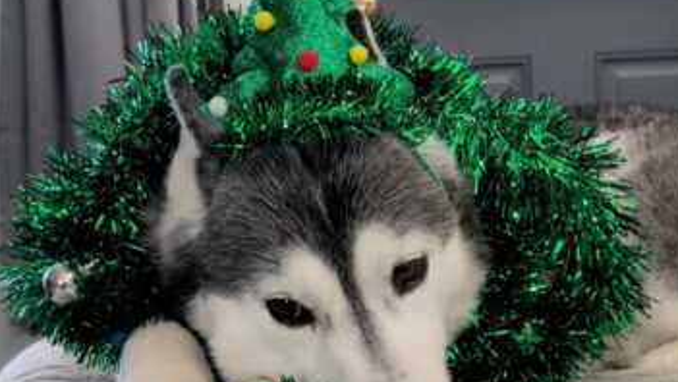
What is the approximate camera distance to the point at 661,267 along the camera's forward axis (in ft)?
4.27

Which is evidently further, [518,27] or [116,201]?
[518,27]

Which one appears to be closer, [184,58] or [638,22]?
[184,58]

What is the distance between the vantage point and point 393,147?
0.99m

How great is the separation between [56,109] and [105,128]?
152 centimetres

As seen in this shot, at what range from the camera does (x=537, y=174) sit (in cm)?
95

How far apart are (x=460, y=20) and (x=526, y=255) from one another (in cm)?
164

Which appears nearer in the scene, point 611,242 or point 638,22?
point 611,242

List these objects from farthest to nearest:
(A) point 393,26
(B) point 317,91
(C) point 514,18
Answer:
(C) point 514,18 > (A) point 393,26 > (B) point 317,91

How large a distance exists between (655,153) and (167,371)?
30.7 inches

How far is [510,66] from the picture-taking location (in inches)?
102

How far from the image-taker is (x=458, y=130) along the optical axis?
3.19 ft

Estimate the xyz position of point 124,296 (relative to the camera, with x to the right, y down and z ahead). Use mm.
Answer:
(-218, 107, 1006)

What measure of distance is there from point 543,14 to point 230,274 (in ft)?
5.92

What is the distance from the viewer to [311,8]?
99 centimetres

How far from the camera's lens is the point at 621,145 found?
4.64ft

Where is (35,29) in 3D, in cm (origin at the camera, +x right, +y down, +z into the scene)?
(-73, -39, 239)

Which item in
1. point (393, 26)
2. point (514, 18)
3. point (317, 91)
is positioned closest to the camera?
point (317, 91)

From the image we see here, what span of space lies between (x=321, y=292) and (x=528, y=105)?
0.29m

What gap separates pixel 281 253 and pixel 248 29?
25cm

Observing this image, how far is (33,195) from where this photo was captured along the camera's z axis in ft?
3.26

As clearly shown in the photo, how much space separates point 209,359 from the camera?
102 centimetres

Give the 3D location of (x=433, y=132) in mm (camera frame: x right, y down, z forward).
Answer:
(93, -58, 992)
